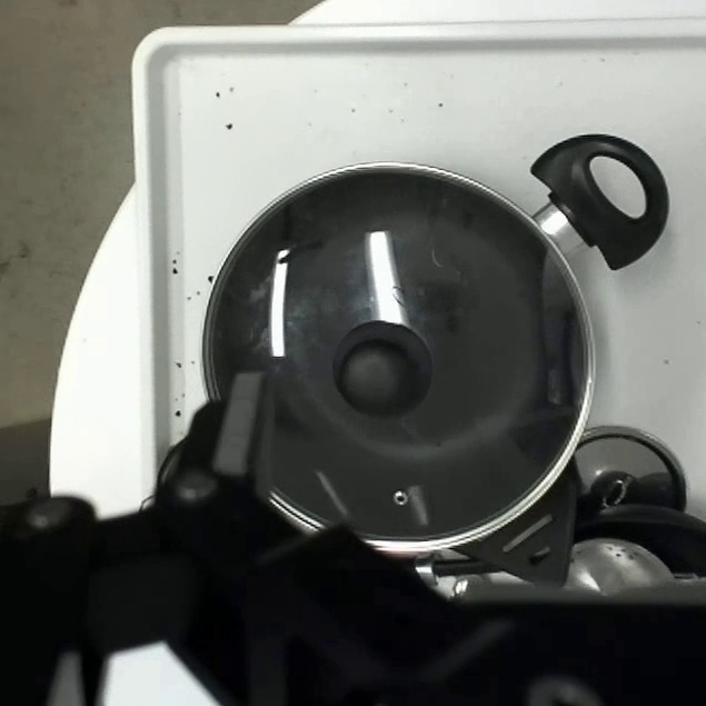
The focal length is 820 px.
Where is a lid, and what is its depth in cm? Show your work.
Position in the image: (481, 356)
Opposite edges: (205, 358), (589, 358)
Apparent size = 589 − 205 = 384 px
True size ≈ 24.7 cm
Distance = focal length × true size ÷ apparent size = 820 × 24.7 ÷ 384 = 52.7 cm
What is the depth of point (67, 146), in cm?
143.1
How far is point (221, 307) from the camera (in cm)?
54.3
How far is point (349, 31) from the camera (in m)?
0.57
